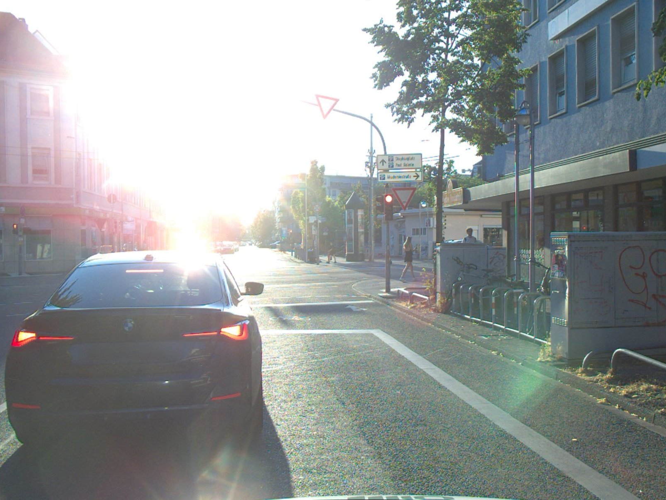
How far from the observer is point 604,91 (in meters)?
17.0

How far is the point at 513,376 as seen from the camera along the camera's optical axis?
8.10 m

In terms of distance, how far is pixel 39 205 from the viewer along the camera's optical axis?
133 feet

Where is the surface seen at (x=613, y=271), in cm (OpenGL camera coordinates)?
(372, -28, -874)

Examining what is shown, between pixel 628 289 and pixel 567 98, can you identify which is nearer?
pixel 628 289

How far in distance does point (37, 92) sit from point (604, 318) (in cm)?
3934

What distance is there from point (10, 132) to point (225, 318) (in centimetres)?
3981

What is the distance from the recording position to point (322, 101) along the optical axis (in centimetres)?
2151

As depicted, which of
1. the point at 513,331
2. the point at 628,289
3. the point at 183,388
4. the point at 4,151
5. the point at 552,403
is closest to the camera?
the point at 183,388

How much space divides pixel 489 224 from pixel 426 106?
45223 mm

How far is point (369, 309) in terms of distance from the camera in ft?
54.0

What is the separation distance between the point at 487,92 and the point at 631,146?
12.0 ft

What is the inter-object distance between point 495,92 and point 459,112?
3.80 ft

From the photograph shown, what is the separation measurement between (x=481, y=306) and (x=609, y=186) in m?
5.04

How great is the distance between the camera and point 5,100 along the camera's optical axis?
39.5 m

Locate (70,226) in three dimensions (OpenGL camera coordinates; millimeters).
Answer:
(-15803, 1378, -41302)

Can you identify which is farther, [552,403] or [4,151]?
[4,151]

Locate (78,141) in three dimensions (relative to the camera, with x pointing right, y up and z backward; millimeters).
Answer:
(-15784, 6381, -42438)

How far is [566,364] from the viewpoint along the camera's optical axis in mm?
8525

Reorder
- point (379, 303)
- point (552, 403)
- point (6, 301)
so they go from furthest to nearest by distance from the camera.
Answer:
1. point (6, 301)
2. point (379, 303)
3. point (552, 403)

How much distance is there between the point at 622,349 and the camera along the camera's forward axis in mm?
7591

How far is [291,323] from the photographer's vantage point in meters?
13.4

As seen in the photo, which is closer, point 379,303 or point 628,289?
point 628,289
